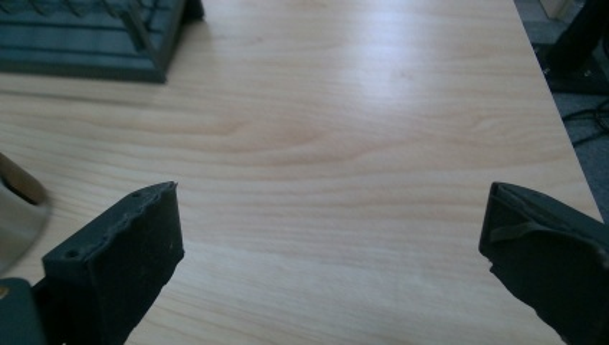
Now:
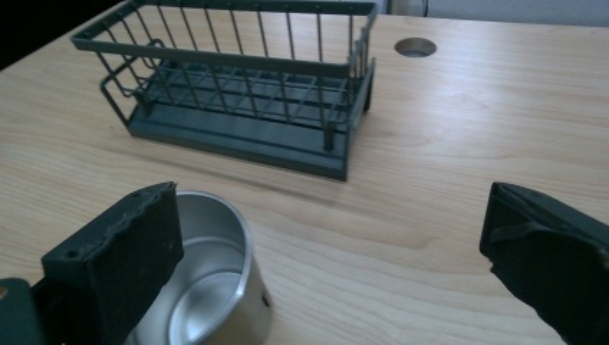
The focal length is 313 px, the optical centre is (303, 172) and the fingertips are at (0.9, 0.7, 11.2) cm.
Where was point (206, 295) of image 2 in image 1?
out of view
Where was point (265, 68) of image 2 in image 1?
out of view
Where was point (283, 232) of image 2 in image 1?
[83, 138]
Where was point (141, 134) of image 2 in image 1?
out of view
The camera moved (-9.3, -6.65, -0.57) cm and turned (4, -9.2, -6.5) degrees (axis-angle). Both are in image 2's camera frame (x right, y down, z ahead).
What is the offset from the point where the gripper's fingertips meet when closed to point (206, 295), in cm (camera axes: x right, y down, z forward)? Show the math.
Match in image 1: out of view, so can't triangulate
Estimated depth ≈ 19.3 cm
Right of the camera = (x - centre x) × depth / focal length = (206 - 303) × 19.3 / 313 = -6.0 cm
Down from the camera = (y - centre y) × depth / focal length = (295 - 172) × 19.3 / 313 = 7.6 cm
From the fingertips = (right, down, depth) - fingertips = (-6.0, 7.6, 19.3) - (0.9, 0.7, 11.2) = (-6.9, 6.9, 8.1) cm
Between the fingers? no
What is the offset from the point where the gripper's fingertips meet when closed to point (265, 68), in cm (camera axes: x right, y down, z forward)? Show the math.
Match in image 1: out of view, so can't triangulate
Estimated depth ≈ 20.3 cm
Right of the camera = (x - centre x) × depth / focal length = (265 - 303) × 20.3 / 313 = -2.5 cm
Down from the camera = (y - centre y) × depth / focal length = (68 - 172) × 20.3 / 313 = -6.7 cm
From the fingertips = (right, down, depth) - fingertips = (-2.5, -6.7, 20.3) - (0.9, 0.7, 11.2) = (-3.4, -7.4, 9.1) cm
Between the fingers? no
